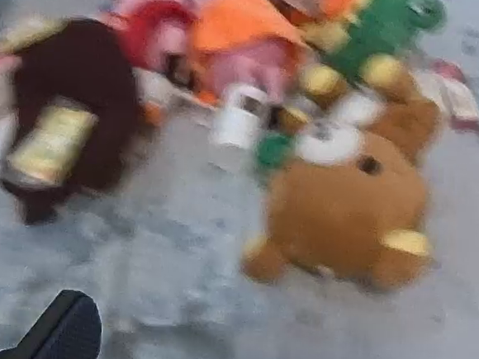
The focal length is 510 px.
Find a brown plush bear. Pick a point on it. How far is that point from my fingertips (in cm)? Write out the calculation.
Where the fingertips would meet: pixel (316, 286), depth ≈ 12.9 cm
Brown plush bear: pixel (346, 203), depth ≈ 33.8 cm
Forward = object depth − fingertip depth = 33.8 − 12.9 = 20.9 cm
Right of the fingertips ≈ 2.2 cm
Down from the fingertips ≈ 0.2 cm
Total distance = √(forward² + right² + down²) = √(20.9² + 2.2² + 0.2²) = 21.0 cm
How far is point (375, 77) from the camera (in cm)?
39.5
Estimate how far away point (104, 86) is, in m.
0.43
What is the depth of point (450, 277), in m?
0.39
